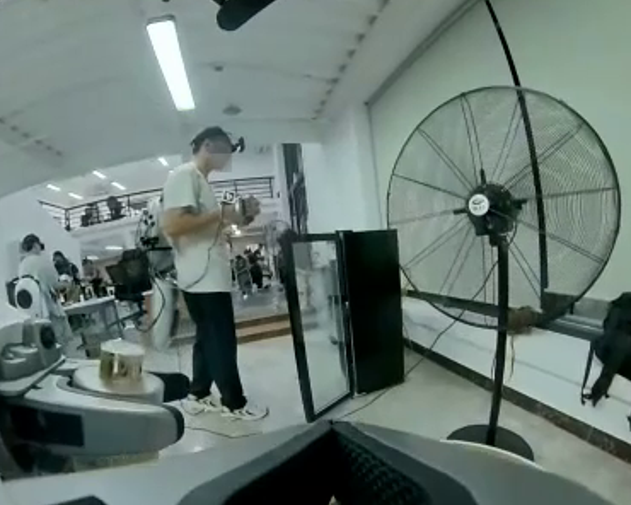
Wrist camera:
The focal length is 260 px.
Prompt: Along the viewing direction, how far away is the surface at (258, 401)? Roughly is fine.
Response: Approximately 1.6 m

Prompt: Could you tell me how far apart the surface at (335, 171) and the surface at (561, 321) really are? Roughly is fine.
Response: Approximately 3.3 m

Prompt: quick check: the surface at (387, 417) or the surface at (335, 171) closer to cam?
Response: The surface at (387, 417)

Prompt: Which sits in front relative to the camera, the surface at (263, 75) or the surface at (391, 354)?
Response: The surface at (391, 354)

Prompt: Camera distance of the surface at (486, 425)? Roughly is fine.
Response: Approximately 0.9 m

